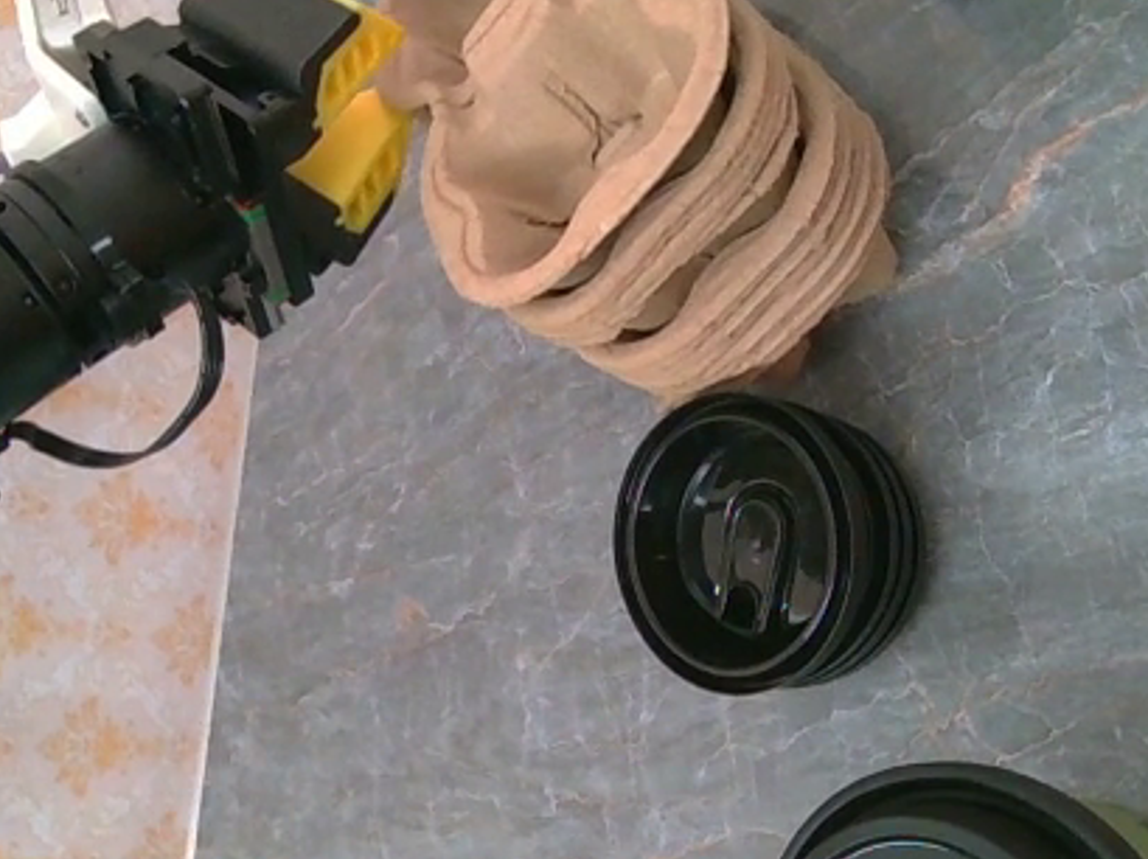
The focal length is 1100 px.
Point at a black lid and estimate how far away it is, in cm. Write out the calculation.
Location: (756, 571)
Endpoints: (757, 397), (757, 689)
Span in the image = 689 - 397 = 292 px
Real span ≈ 8.5 cm
Depth = focal length × real span / span in the image = 1100 × 8.5 / 292 = 32.0 cm
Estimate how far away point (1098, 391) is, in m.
0.317
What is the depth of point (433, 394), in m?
0.531
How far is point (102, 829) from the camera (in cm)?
67.7
